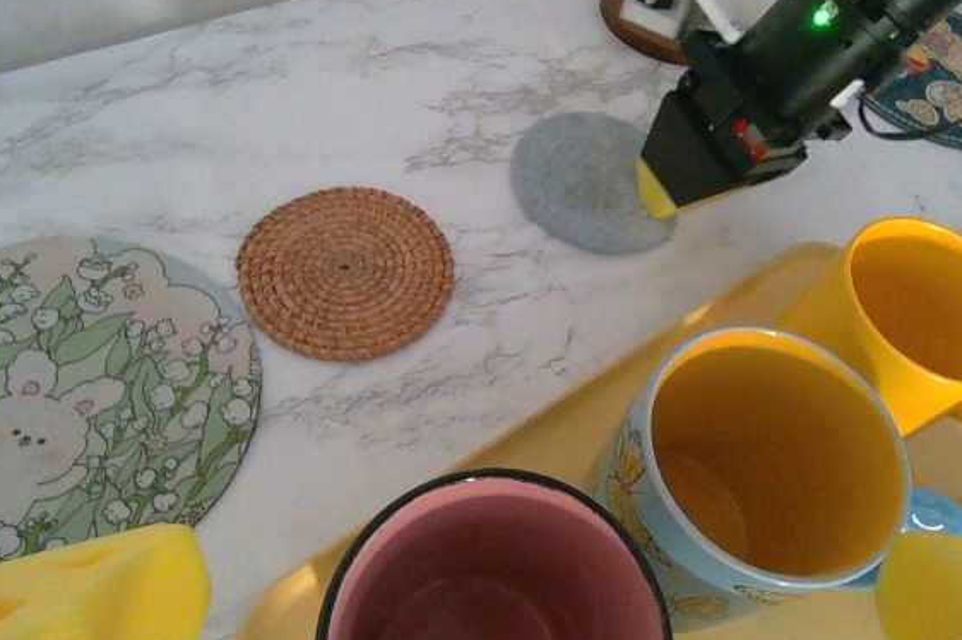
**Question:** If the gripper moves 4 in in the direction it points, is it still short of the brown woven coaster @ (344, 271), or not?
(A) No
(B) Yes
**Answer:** B

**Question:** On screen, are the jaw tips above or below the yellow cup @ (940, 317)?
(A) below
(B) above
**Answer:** A

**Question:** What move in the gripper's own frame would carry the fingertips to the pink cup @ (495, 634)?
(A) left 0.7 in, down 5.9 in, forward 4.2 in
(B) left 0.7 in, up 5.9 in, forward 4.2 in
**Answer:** A

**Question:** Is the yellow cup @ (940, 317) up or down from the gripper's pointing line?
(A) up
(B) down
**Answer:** B

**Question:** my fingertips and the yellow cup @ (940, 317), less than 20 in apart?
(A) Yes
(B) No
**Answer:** A

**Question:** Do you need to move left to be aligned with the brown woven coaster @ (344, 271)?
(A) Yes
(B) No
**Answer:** A

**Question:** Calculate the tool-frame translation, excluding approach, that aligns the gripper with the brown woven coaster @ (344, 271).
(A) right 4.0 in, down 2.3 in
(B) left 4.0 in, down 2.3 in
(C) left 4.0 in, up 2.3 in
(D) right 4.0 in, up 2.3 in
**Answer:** B

